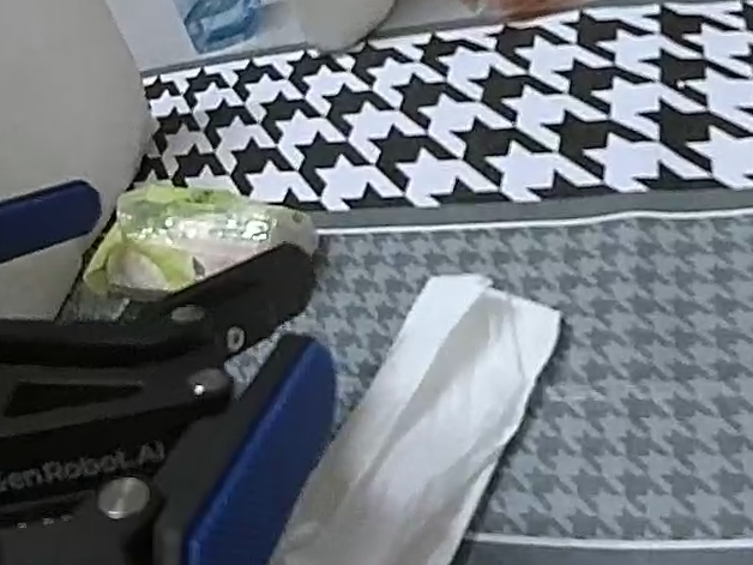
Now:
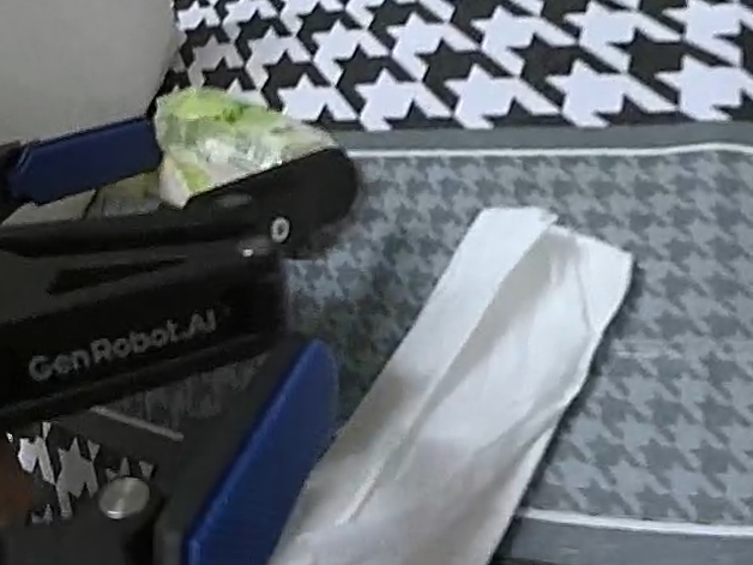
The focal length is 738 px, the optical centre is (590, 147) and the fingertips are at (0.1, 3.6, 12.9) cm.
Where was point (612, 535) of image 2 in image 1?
[549, 552]
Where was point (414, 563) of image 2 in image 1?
out of view
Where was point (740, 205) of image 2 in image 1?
[656, 265]
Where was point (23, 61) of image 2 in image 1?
[11, 149]
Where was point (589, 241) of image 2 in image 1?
[523, 302]
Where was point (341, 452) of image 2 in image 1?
[313, 489]
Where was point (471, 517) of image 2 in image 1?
[427, 540]
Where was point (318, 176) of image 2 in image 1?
[274, 274]
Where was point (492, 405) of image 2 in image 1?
[442, 442]
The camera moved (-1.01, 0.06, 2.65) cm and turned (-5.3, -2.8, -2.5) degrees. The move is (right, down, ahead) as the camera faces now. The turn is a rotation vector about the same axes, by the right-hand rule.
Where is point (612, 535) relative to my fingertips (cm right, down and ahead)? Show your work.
In image 1: (549, 552)
Lens distortion: too large to triangulate
Estimated depth ≈ 13.4 cm
Right of the camera ≈ 0.4 cm
Down from the camera ≈ 7.8 cm
From the fingertips = (right, down, depth) - fingertips = (0.4, 7.8, 13.4) - (0.1, 3.6, 12.9) = (0.3, 4.2, 0.5) cm
Would the fingertips close on that exact spot? no
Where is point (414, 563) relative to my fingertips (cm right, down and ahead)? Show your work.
In image 1: out of view, so can't triangulate
Estimated depth ≈ 12.0 cm
Right of the camera ≈ -3.3 cm
Down from the camera ≈ 7.8 cm
From the fingertips = (right, down, depth) - fingertips = (-3.3, 7.8, 12.0) - (0.1, 3.6, 12.9) = (-3.4, 4.2, -0.9) cm
Would the fingertips close on that exact spot? no
